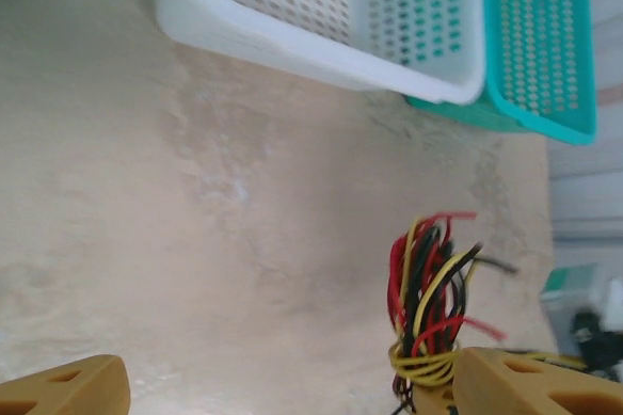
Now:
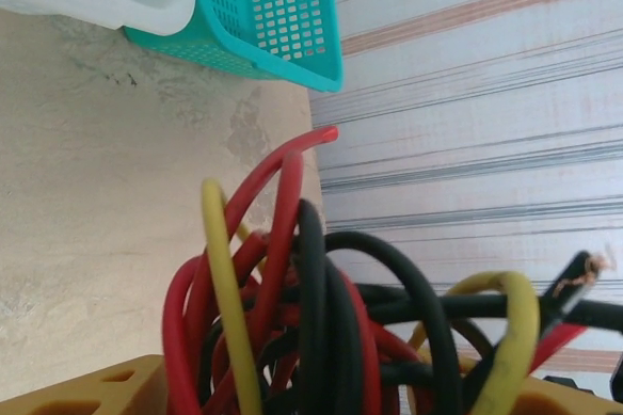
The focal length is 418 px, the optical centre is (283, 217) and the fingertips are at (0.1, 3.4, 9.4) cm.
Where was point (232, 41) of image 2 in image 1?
[505, 104]
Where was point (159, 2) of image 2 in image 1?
[457, 80]
